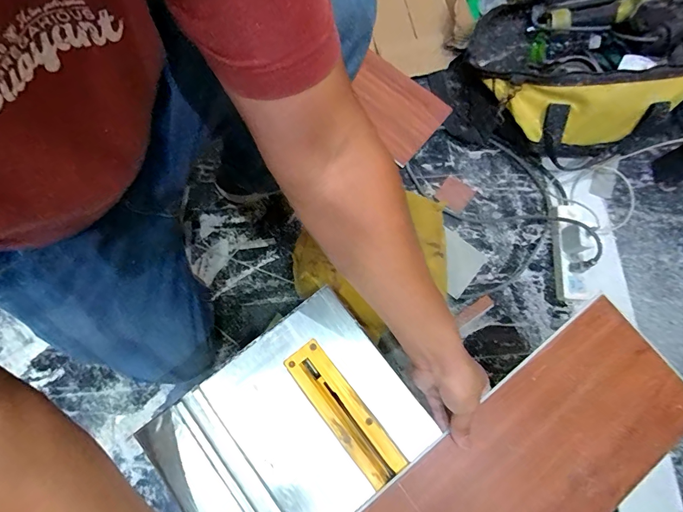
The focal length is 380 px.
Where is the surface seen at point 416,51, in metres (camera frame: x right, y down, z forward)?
(0.184, -0.500, 0.942)

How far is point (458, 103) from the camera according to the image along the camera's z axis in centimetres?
89.2

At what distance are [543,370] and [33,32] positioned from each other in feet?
1.885

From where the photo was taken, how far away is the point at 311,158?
304mm

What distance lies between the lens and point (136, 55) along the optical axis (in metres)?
0.254

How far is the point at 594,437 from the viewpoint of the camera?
47.6 centimetres

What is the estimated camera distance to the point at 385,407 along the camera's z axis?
475mm

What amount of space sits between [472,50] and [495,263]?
480 millimetres

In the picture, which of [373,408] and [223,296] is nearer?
[373,408]

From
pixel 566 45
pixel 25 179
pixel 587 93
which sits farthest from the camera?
pixel 566 45

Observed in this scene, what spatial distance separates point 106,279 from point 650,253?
3.392 feet

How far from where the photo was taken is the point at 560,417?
1.566 ft

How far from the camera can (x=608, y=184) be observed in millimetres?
853

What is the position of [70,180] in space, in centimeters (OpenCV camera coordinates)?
(-21.4, -5.9, 29.9)

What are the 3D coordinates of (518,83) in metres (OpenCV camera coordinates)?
(0.345, -0.336, 0.754)

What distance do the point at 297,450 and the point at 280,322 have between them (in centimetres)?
15.6

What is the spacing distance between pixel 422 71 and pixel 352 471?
87.0 cm

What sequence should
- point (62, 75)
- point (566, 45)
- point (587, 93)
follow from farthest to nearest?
point (566, 45) > point (587, 93) > point (62, 75)

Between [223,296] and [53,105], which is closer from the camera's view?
[53,105]

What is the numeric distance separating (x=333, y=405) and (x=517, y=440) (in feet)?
0.745

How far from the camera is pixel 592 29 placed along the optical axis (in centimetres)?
75.9

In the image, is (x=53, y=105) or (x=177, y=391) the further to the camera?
(x=177, y=391)

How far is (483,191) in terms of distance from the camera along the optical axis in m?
0.852
